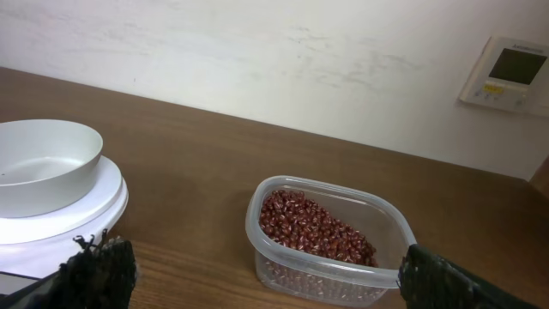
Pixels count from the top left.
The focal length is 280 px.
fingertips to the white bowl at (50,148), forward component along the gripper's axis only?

0.213 meters

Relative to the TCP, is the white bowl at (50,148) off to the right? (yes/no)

no

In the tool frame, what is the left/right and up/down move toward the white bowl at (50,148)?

0.253 meters left and 0.053 meters down

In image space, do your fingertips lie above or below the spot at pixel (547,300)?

above

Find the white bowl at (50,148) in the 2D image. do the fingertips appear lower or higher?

lower

